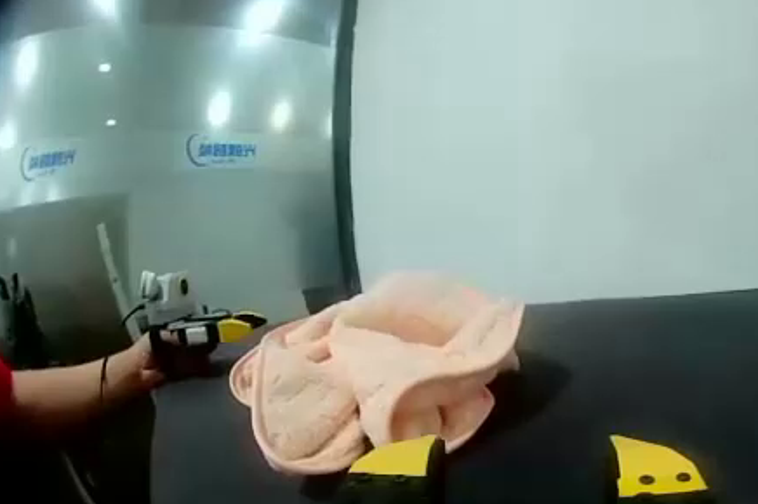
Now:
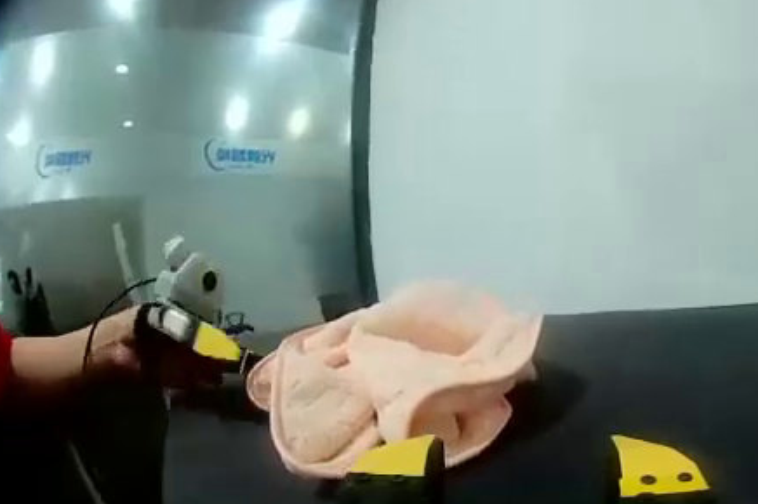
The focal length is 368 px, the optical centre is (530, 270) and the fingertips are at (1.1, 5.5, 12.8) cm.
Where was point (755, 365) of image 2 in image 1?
[745, 352]
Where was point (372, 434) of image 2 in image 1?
[355, 428]
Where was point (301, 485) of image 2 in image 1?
[285, 482]
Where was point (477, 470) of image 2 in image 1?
[461, 461]
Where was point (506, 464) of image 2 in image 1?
[490, 455]
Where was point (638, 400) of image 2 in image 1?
[628, 390]
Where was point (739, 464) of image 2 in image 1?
[730, 454]
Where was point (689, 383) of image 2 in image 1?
[676, 370]
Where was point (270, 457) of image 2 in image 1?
[253, 455]
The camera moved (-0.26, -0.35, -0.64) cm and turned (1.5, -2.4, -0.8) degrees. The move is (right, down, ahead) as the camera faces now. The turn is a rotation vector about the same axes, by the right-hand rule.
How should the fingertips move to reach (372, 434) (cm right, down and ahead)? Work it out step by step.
Match in image 1: (355, 428)
Lens distortion: too large to triangulate
Depth by eye: about 16.8 cm
Right of the camera: about -8.4 cm
Down from the camera: about 8.7 cm
Offset = (right, down, depth) - fingertips = (-8.4, 8.7, 16.8) - (1.1, 5.5, 12.8) = (-9.5, 3.2, 4.0) cm
Between the fingers? no
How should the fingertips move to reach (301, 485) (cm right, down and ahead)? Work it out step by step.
Match in image 1: (285, 482)
Lens distortion: too large to triangulate
Depth by eye: about 14.9 cm
Right of the camera: about -12.8 cm
Down from the camera: about 12.0 cm
Offset = (right, down, depth) - fingertips = (-12.8, 12.0, 14.9) - (1.1, 5.5, 12.8) = (-13.9, 6.5, 2.1) cm
Between the fingers? no
